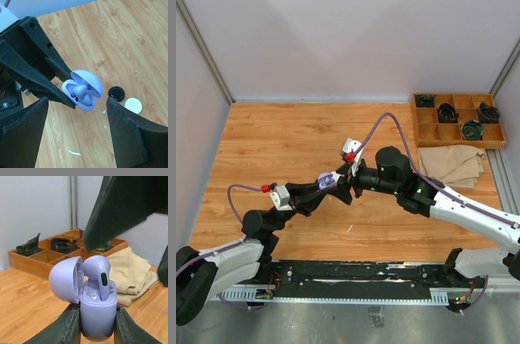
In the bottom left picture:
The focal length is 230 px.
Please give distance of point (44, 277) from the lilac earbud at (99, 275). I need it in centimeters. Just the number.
57
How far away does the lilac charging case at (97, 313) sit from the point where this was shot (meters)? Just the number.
0.11
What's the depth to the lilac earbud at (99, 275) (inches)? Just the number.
5
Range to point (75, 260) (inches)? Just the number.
5
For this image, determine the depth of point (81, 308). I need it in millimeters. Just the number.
119
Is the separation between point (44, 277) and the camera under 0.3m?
no
